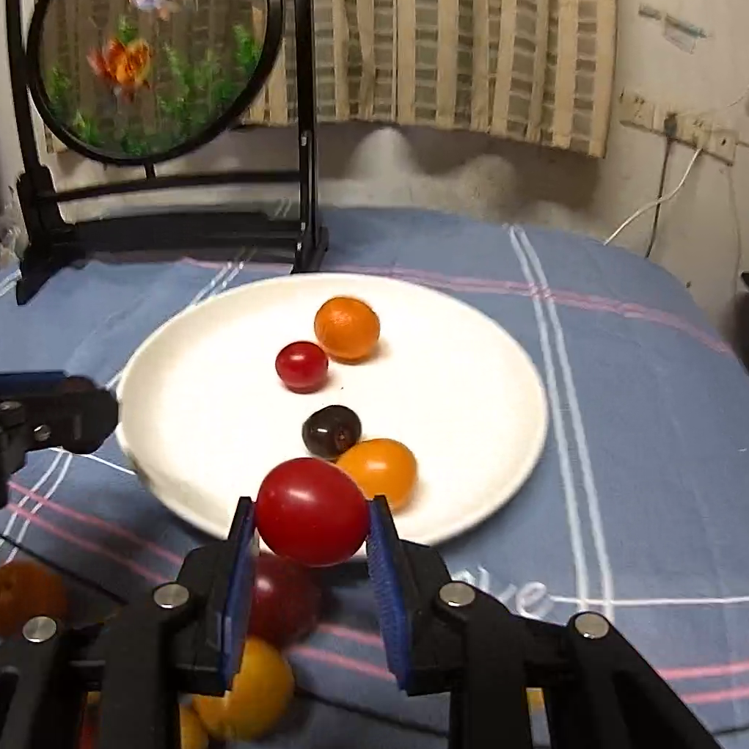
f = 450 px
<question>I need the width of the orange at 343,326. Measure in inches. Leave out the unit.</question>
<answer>1.7</answer>
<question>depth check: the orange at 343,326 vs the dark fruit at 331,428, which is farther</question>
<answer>orange</answer>
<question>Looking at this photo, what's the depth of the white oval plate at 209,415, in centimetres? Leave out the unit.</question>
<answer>27.5</answer>
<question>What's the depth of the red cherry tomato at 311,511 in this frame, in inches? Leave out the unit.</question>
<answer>4.2</answer>
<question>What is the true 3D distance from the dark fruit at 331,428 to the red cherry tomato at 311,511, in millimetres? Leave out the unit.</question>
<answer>124</answer>
